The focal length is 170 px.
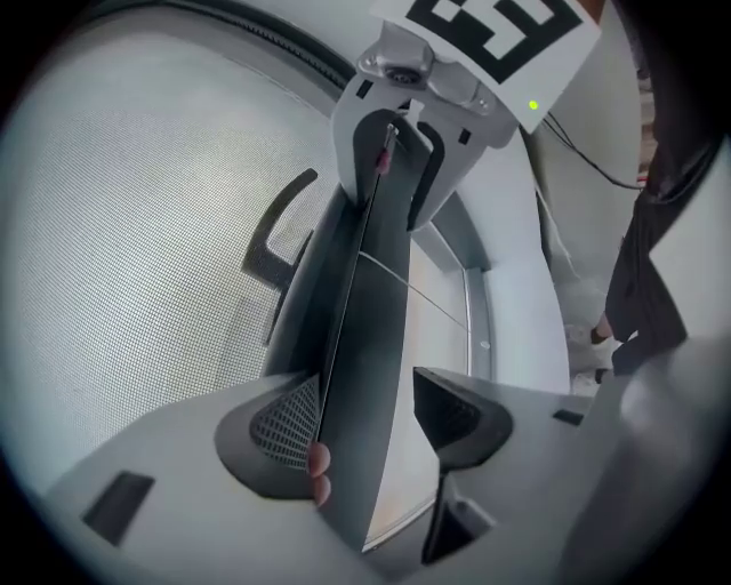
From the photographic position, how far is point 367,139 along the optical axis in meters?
0.11

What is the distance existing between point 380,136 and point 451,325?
1.990 ft

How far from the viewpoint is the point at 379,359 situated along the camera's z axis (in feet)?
0.37

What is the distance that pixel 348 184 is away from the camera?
129mm

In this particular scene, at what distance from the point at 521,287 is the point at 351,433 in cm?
81.2

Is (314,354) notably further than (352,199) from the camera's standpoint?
No

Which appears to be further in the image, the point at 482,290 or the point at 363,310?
the point at 482,290

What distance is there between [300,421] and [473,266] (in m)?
0.85

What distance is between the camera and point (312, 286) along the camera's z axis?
3.73 inches

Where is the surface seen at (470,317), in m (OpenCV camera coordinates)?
(0.428, 0.111, 0.637)

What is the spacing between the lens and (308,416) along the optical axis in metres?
0.07

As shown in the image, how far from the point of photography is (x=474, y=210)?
488 mm

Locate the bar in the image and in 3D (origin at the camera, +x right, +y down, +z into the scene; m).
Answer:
[367, 298], at (0.001, 0.006, 0.115)

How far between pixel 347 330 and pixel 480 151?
0.14 m

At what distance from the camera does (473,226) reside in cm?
54.1

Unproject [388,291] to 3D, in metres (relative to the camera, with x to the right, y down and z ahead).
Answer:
(0.018, 0.001, 0.129)

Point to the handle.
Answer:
(262,242)

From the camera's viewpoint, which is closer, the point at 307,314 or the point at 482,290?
the point at 307,314

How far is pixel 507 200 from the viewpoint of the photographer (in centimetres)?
42.3
